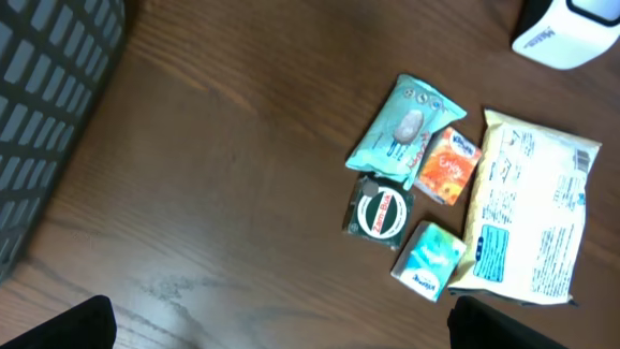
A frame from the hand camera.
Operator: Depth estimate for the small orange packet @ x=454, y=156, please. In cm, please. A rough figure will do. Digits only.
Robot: 38
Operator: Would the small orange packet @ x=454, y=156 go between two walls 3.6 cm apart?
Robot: No.
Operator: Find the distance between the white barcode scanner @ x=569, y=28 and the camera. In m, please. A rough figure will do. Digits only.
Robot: 0.38
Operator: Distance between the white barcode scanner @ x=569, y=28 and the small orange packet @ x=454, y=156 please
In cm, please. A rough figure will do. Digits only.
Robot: 19
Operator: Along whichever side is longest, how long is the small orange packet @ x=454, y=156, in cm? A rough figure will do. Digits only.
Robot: 7
